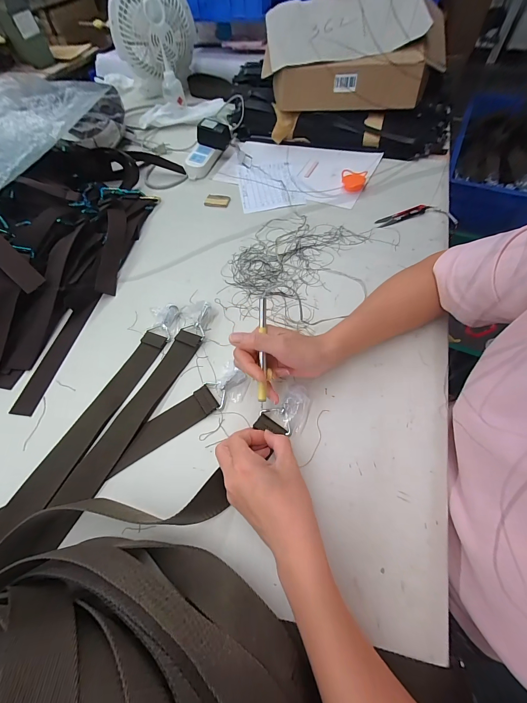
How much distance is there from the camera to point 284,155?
29.98 inches

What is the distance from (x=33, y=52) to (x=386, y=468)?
5.455ft

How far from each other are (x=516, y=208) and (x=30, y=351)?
4.902ft

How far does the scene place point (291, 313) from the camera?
46.7 cm

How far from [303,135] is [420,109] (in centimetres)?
29.7

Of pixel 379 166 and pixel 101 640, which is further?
pixel 379 166

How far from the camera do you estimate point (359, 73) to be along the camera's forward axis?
0.694 meters

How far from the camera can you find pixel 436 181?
65.0 centimetres

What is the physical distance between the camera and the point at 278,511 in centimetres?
25.4

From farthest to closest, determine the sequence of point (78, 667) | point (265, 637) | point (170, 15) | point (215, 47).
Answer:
point (215, 47)
point (170, 15)
point (265, 637)
point (78, 667)

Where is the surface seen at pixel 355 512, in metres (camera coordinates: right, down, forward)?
(0.100, 0.174, 0.308)

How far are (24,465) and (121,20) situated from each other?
47.91 inches

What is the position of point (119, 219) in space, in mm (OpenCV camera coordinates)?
(-301, -275, 593)

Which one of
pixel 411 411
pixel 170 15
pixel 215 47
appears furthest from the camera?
pixel 215 47

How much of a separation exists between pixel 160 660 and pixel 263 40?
5.290 ft

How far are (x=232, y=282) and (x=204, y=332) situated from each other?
118 mm

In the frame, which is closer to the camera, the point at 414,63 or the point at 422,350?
the point at 422,350

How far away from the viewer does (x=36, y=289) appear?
46.7 cm

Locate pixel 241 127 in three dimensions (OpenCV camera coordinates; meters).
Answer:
(-0.061, -0.637, 0.808)

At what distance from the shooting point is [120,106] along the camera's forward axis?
797mm

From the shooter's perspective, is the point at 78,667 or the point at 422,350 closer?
the point at 78,667

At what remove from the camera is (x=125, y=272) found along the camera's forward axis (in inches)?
21.72

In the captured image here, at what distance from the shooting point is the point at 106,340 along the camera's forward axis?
0.460 m
